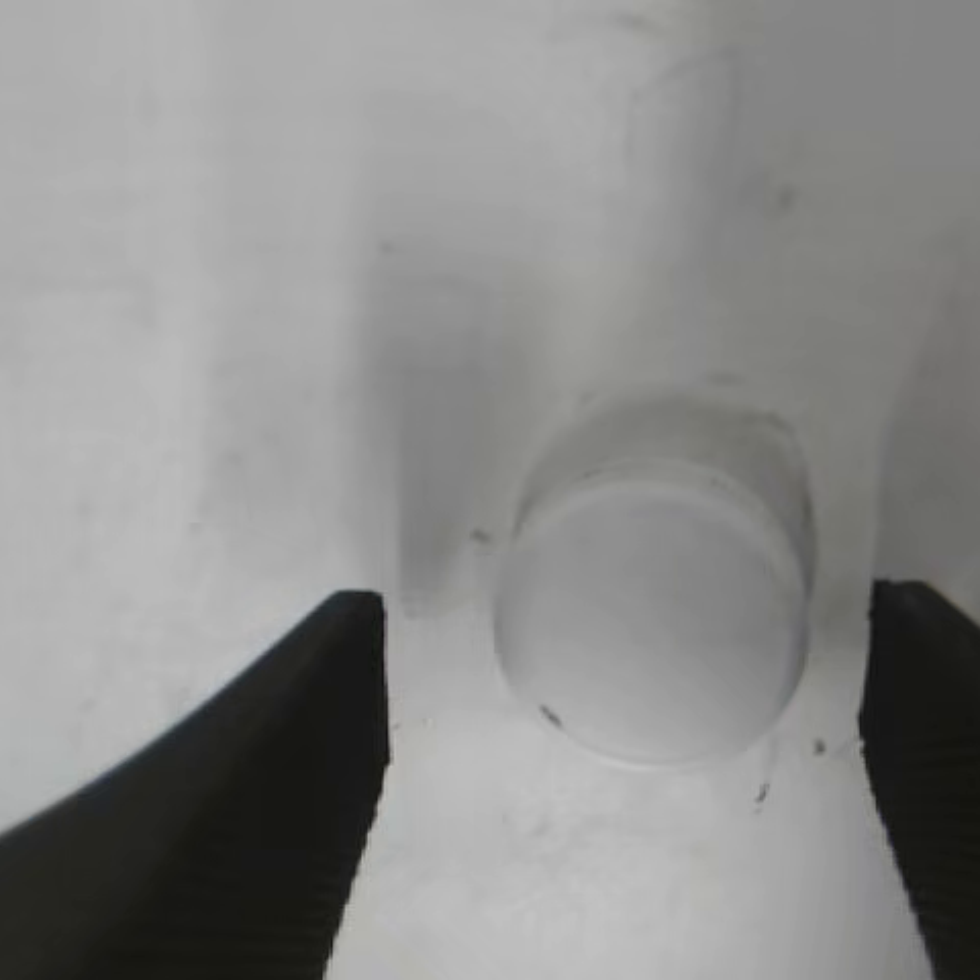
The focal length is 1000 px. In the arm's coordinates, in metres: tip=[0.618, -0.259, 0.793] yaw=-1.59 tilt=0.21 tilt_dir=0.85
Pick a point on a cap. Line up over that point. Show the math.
Cap: at (654, 615)
Where the gripper would land: (630, 653)
Error right in the picture ~ 0.003 m
Error up in the picture ~ 0.005 m
Picture right, in the arm's axes = (cos(yaw), sin(yaw)) = (cos(-1.59), sin(-1.59)) = (-0.019, -1.000)
Picture up, in the arm's axes = (-sin(yaw), cos(yaw)) = (1.000, -0.019)
Move = error right * picture right + error up * picture up = 0.003 * (-0.019, -1.000) + 0.005 * (1.000, -0.019) = (0.005, -0.003) m
Goal = tip + move = (0.618, -0.259) + (0.005, -0.003) = (0.623, -0.262) m
Length of the move = sqrt(0.005**2 + (-0.003)**2) = 0.006 m
Lined up before moving (within 0.02 m)? 0.006 < 0.02, so yes
